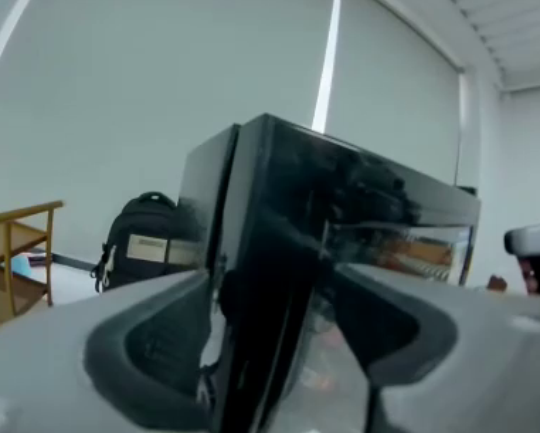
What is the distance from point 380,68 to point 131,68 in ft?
5.292

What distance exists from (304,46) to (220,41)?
0.508 metres

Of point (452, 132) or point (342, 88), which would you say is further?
point (452, 132)

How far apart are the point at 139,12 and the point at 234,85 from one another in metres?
0.655

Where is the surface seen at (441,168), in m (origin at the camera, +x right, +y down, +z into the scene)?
(1.618, -0.374, 1.676)

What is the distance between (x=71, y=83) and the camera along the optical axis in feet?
2.102

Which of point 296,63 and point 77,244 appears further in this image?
point 296,63

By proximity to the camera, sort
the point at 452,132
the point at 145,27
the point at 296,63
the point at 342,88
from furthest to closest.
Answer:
1. the point at 452,132
2. the point at 342,88
3. the point at 296,63
4. the point at 145,27

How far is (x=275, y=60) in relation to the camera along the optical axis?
963 millimetres

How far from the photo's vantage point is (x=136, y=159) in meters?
0.856

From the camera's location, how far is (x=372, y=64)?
118.3cm

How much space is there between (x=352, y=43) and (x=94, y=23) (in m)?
1.574

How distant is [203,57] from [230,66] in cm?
14.5

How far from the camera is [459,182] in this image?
1820 millimetres

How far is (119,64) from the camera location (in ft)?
2.311

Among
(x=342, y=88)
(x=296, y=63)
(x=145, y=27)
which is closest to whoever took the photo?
(x=145, y=27)

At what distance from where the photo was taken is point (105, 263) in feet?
2.457

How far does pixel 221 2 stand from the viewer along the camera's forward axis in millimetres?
775

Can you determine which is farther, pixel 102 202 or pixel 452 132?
pixel 452 132

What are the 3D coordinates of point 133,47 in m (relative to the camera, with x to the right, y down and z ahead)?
(-0.664, -0.771, 0.703)

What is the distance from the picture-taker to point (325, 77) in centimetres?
108.7

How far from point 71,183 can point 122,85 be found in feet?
1.701

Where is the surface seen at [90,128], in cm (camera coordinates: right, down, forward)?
(-82.6, -35.7, 73.8)
